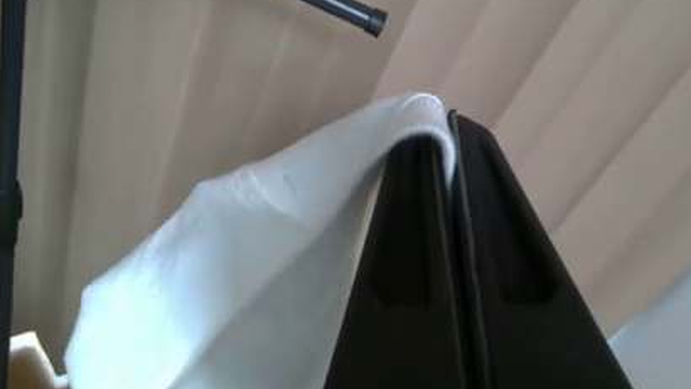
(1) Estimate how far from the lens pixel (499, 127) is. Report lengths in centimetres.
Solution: 75.6 cm
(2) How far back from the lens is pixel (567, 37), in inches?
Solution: 25.7 in
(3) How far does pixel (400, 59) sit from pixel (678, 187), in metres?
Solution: 0.455 m
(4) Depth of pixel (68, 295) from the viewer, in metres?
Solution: 1.182 m
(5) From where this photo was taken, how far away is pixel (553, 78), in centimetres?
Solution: 69.1 cm
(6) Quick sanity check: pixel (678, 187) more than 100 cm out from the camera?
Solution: no
